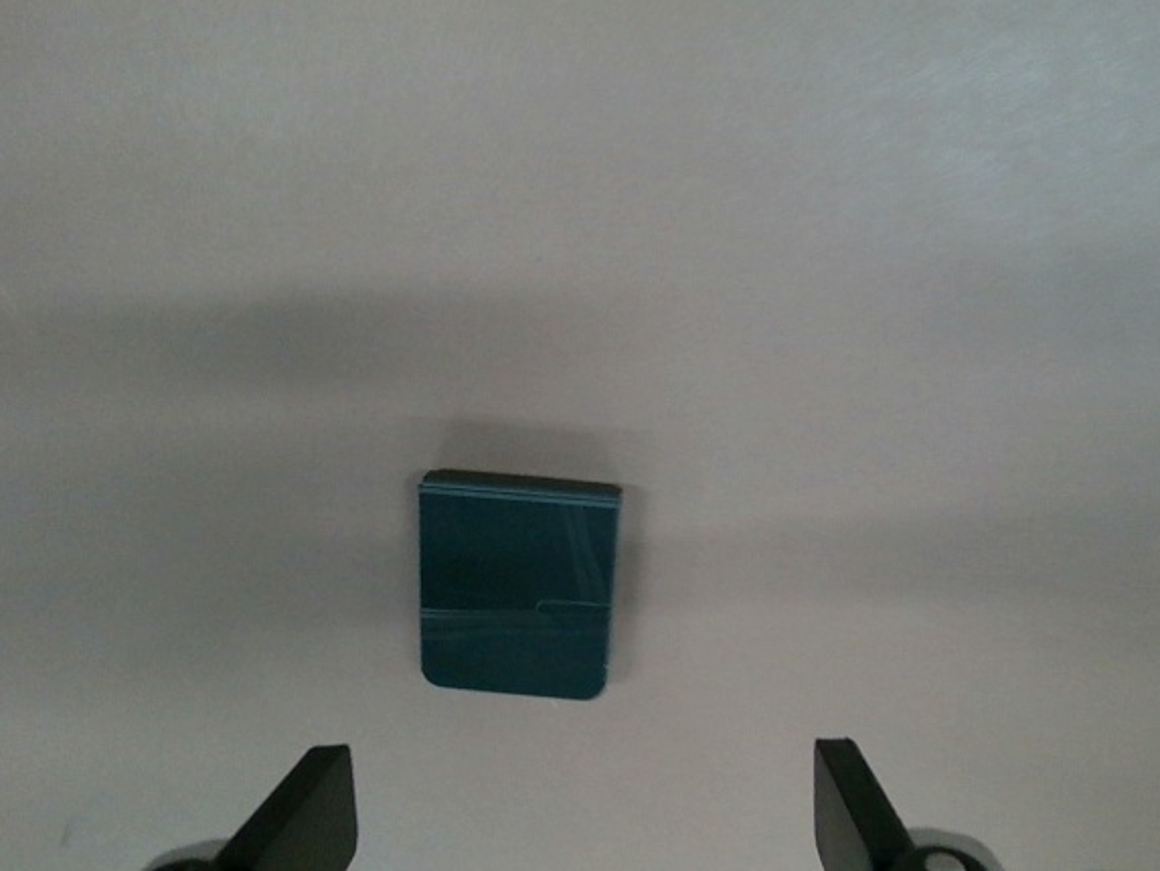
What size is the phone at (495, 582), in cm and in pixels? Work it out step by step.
True size ≈ 7.0 cm
Edge pixels: (420, 577), (614, 592)
Size in the image = √((614 − 420)² + (592 − 577)²) = 195 px
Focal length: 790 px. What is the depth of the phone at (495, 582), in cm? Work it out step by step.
Depth = focal length × true size ÷ size in the image = 790 × 7.0 ÷ 195 = 28.4 cm
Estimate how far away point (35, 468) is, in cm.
29.4
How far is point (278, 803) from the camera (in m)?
0.125
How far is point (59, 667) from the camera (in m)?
0.320
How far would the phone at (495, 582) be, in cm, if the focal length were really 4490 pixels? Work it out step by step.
Depth = focal length × true size ÷ size in the image = 4490 × 7.0 ÷ 195 = 161.2 cm
